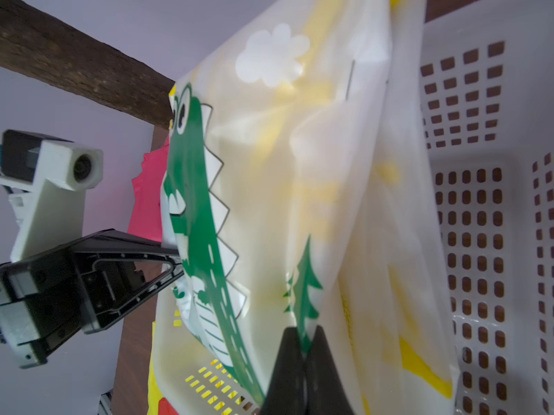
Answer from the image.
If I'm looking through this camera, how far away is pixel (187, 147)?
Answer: 0.135 m
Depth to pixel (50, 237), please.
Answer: 0.175 m
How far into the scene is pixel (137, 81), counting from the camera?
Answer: 0.257 m
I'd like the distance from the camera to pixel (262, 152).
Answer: 0.103 m
